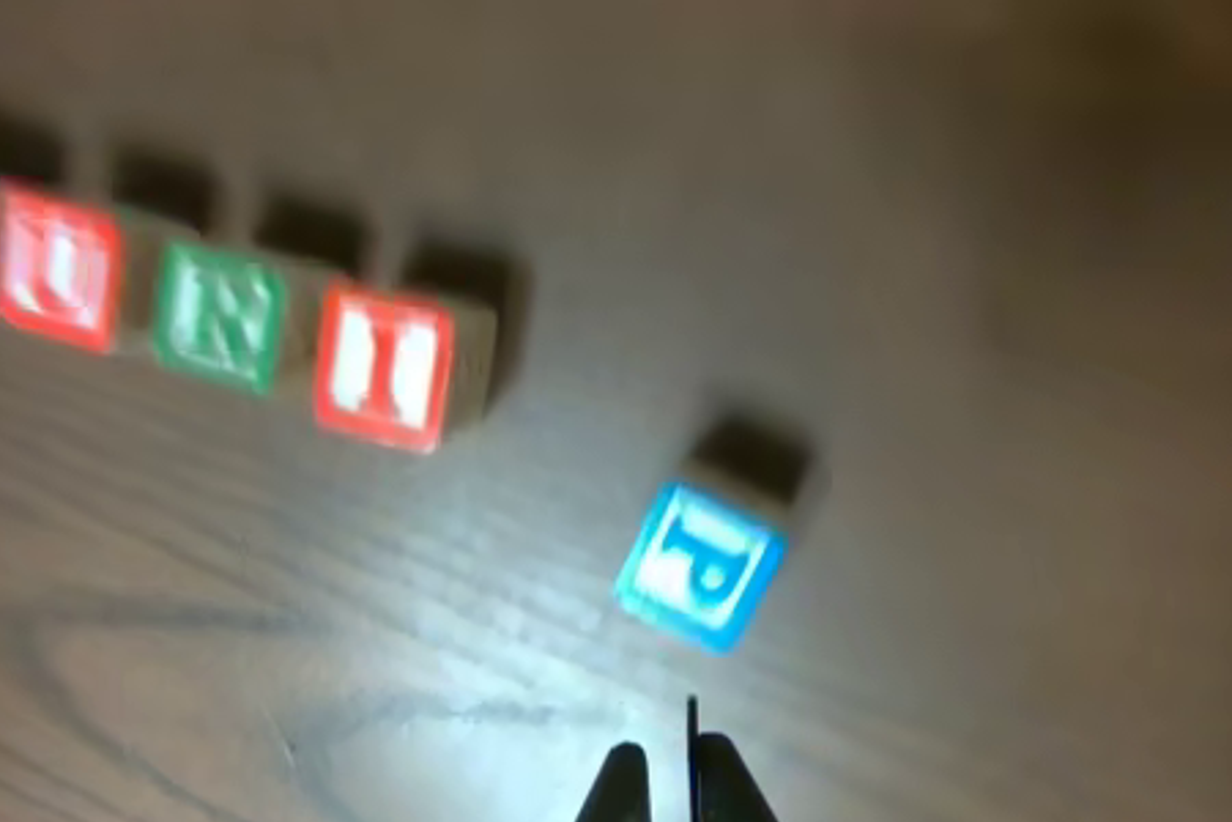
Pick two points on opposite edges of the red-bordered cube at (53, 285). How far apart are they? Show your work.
Physical span ≈ 3.0 cm
Edges: (49, 335), (62, 205)
Span in the image = √((62 − 49)² + (335 − 205)²) = 131 px
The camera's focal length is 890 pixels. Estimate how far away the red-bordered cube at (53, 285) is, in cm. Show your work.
Distance = focal length × physical span / span in the image = 890 × 3.0 / 131 = 20.4 cm
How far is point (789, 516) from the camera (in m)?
0.22
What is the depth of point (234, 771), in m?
0.26
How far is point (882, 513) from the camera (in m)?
0.21
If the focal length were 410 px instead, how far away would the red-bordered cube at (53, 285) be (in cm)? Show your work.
Distance = focal length × physical span / span in the image = 410 × 3.0 / 131 = 9.4 cm
